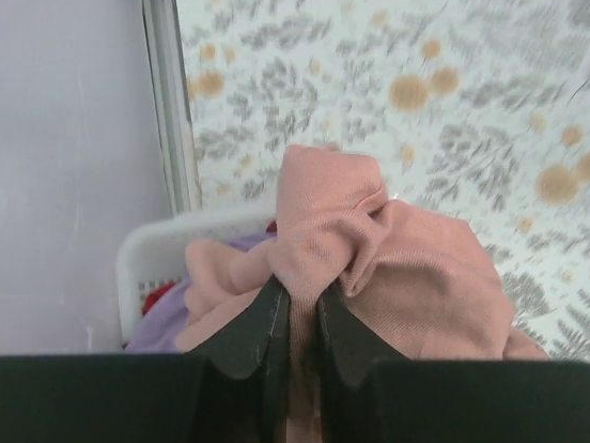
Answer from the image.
Between the lavender t-shirt at (155, 323) and the salmon-pink t-shirt at (399, 265), the nearer to the camera turns out to be the salmon-pink t-shirt.
Between the surface at (3, 315) and the surface at (575, 254), the nearer to the camera turns out to be the surface at (3, 315).
Between the surface at (62, 82) and the surface at (290, 200), the nearer to the camera turns out to be the surface at (290, 200).
Between the basket at (155, 245) and the surface at (342, 294), the nearer to the camera turns out to be the surface at (342, 294).
Between the surface at (409, 4) and the surface at (336, 188), the nearer to the camera turns out to be the surface at (336, 188).
The segment joining the lavender t-shirt at (155, 323) and the salmon-pink t-shirt at (399, 265) has a length of 285mm.
